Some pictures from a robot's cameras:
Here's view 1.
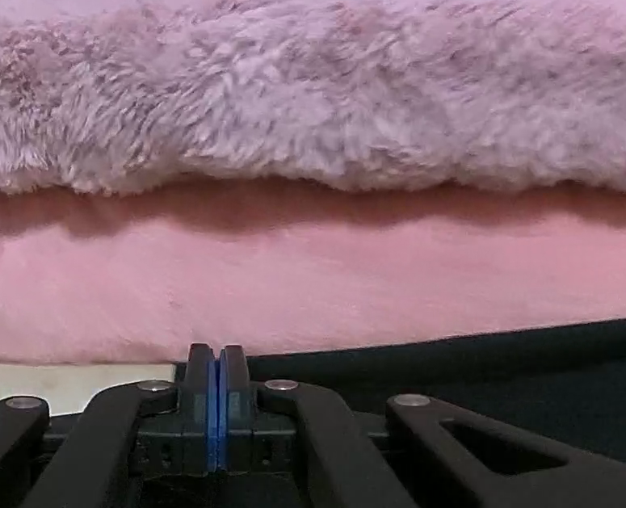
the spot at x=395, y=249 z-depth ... 31.0cm.
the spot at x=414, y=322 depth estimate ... 30.0cm.
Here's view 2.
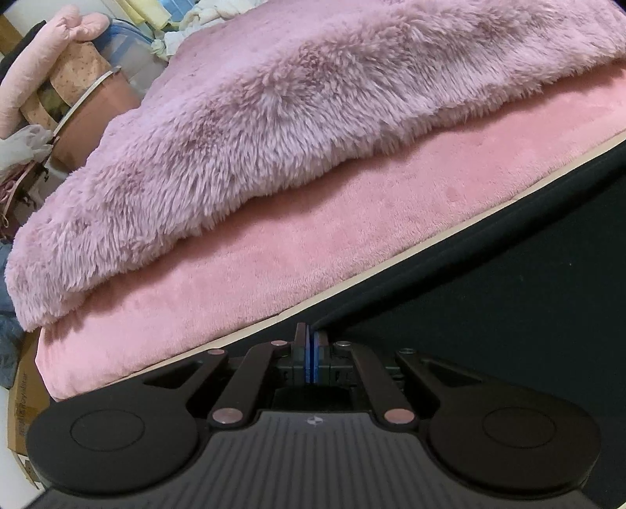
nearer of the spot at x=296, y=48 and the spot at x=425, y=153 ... The spot at x=296, y=48.
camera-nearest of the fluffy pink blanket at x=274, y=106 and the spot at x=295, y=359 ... The spot at x=295, y=359.
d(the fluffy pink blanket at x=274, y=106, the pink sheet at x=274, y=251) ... 10.0cm.
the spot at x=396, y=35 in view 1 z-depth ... 27.6cm.
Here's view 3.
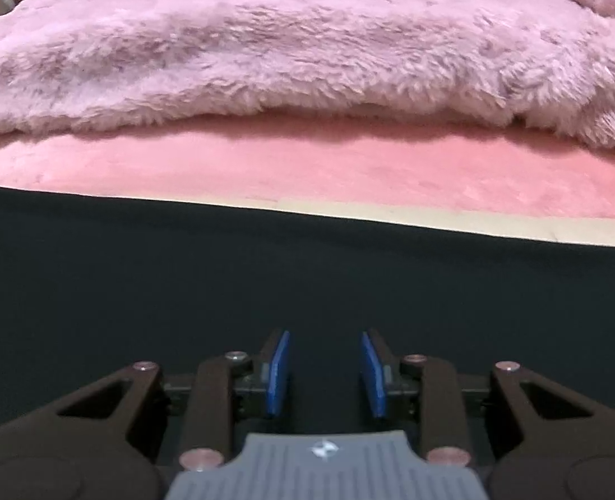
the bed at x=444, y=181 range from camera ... 30.0cm.
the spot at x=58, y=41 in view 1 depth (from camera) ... 27.3cm.
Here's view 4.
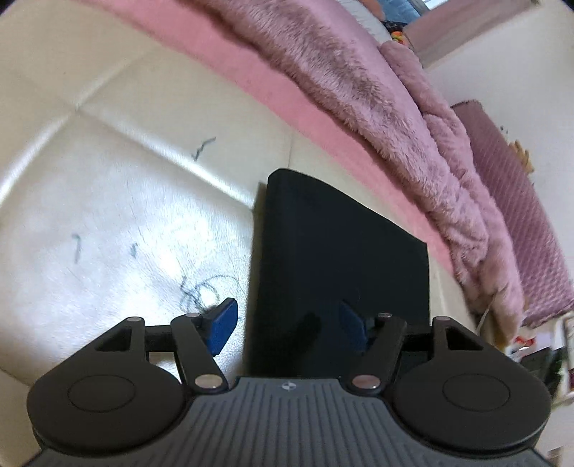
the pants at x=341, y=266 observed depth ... 21.3cm.
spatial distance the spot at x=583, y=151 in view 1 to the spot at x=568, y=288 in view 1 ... 7.1cm.
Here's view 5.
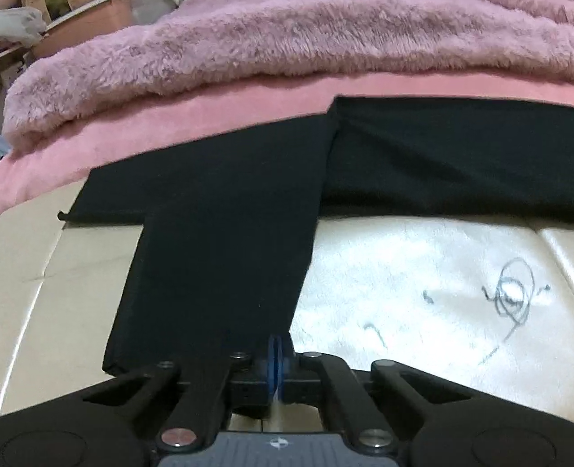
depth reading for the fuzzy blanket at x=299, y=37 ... 34.9cm.
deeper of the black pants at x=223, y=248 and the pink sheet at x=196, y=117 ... The pink sheet.
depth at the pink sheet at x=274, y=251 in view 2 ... 20.7cm.
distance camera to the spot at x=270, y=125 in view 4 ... 28.6cm.
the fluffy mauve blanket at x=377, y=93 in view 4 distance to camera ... 35.5cm.
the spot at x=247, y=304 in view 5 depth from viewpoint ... 18.2cm.
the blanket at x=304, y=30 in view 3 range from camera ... 29.7cm.
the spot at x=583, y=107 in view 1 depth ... 28.2cm.
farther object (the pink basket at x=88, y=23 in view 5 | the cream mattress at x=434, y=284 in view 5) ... The pink basket.
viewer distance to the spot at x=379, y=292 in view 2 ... 15.3cm.
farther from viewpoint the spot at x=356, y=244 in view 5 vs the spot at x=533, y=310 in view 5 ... The spot at x=356, y=244 in view 5.
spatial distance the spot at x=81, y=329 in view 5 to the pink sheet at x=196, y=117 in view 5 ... 26.4cm.
